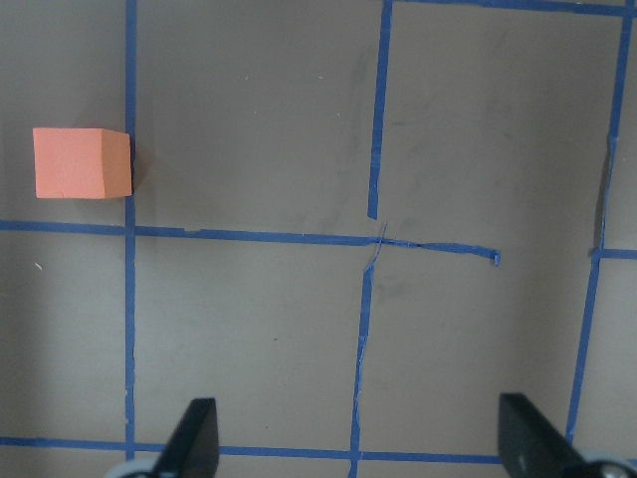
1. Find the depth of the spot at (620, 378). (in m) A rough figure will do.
0.51 meters
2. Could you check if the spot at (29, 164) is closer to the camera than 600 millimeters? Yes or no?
yes
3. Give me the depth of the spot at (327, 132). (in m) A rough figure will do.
0.46 meters
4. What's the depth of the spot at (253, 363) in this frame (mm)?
494 millimeters
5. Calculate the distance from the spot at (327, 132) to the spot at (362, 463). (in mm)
361 millimeters
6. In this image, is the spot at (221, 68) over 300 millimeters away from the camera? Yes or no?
yes
